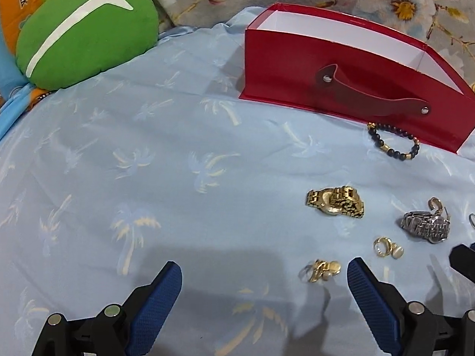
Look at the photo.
the light blue cloth or the red box nearer to camera

the light blue cloth

Can I get the width of the gold watch?

approx. 0.8 in

